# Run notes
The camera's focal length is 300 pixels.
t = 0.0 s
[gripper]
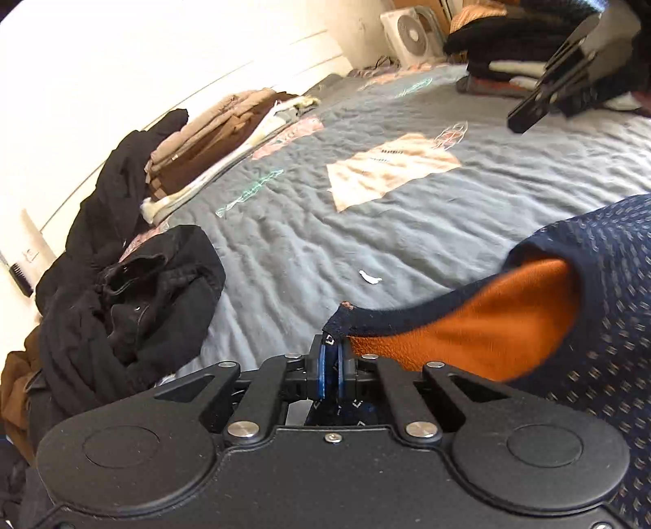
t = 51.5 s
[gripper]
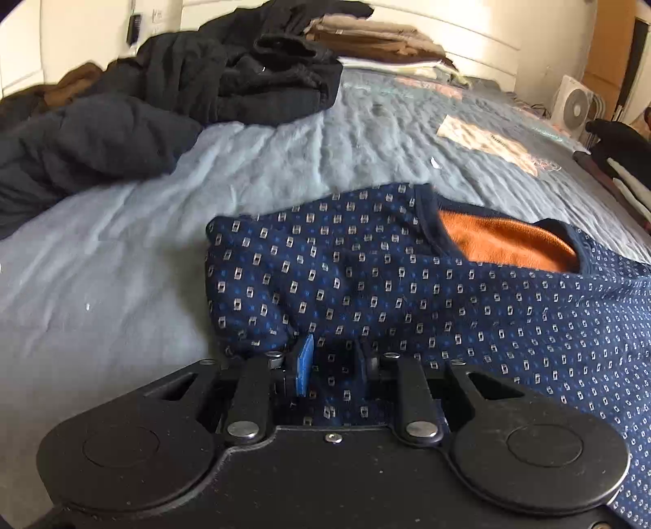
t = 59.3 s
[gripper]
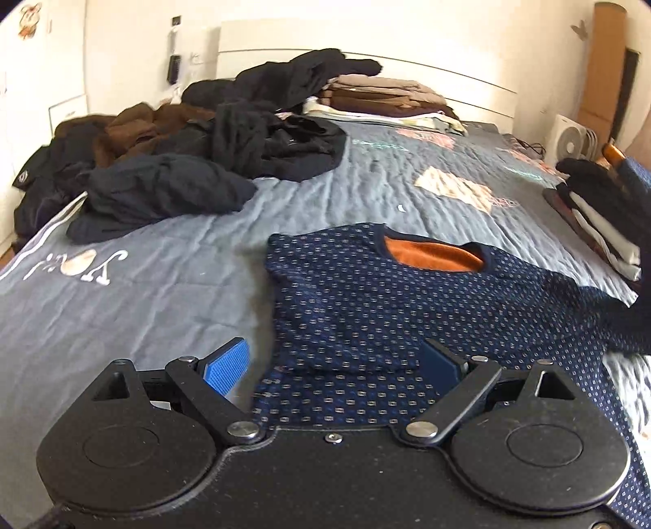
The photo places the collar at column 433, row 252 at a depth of 431 millimetres.
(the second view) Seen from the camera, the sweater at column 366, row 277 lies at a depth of 159 millimetres.
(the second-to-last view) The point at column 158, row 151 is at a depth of 215 millimetres.
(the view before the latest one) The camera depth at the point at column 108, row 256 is 169 millimetres.
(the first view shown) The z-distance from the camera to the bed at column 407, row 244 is 300 millimetres.
